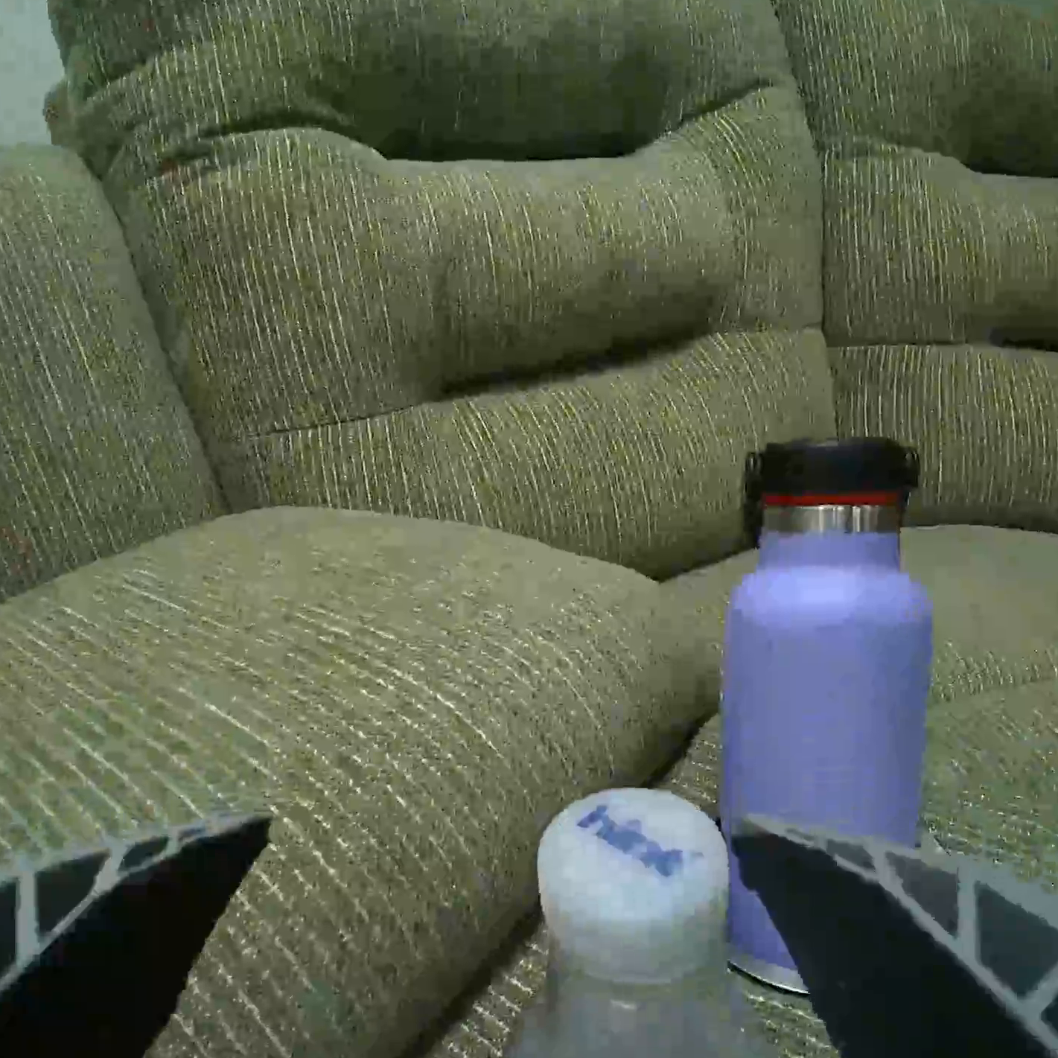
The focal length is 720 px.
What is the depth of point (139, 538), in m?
0.535
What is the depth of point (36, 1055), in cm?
6.4
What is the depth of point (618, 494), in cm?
63.7
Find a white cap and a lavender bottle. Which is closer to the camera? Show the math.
White cap: at (633, 866), depth ≈ 12.5 cm
Lavender bottle: at (832, 630), depth ≈ 22.8 cm
Compare the depths: 12.5 < 22.8
Closer: white cap
